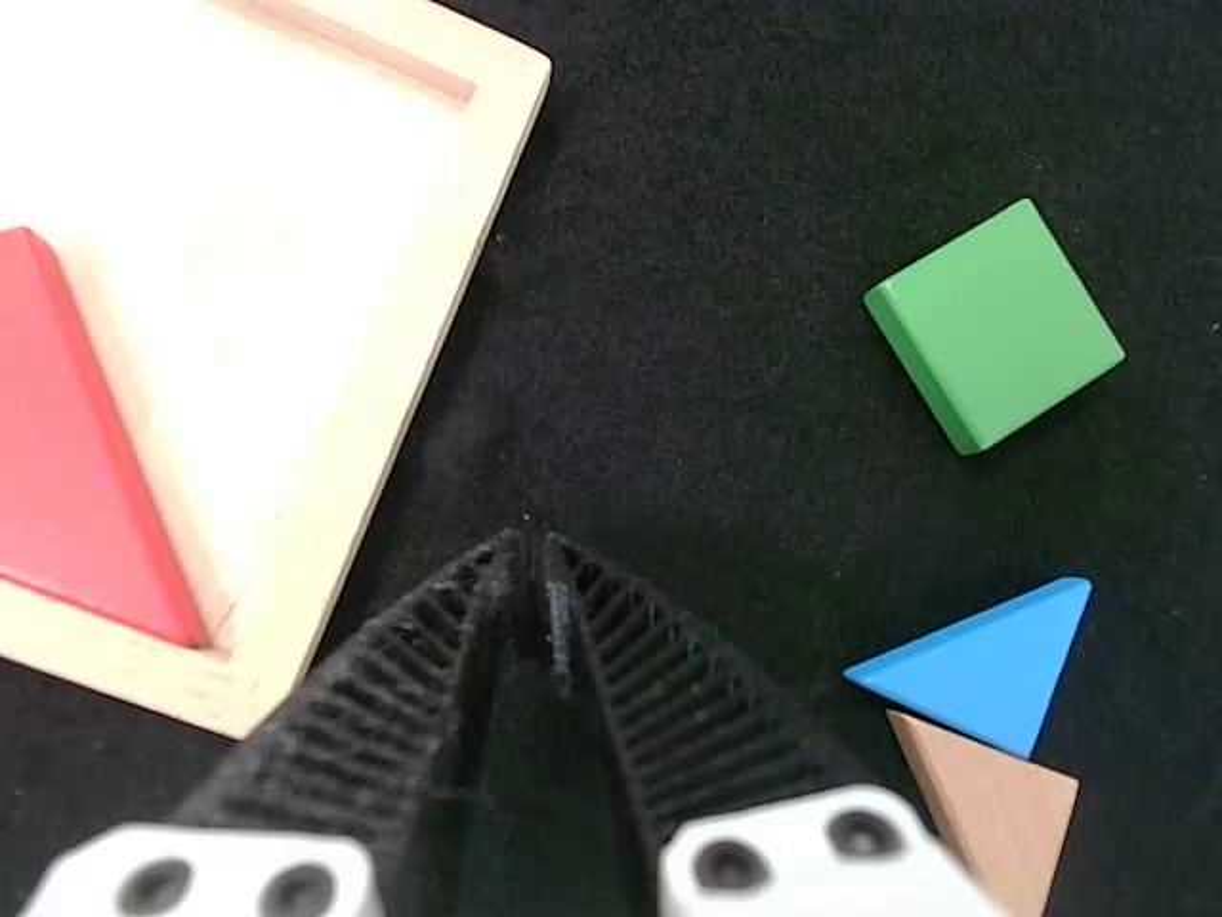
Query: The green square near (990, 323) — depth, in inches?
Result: It's about 6.3 inches away.
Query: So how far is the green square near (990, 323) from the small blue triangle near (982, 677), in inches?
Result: roughly 2.5 inches
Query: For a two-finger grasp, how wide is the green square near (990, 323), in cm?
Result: That'd be about 3.6 centimeters.
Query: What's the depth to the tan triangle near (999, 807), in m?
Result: Around 0.149 meters.
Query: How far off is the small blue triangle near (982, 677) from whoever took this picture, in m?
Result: Depth: 0.152 meters.
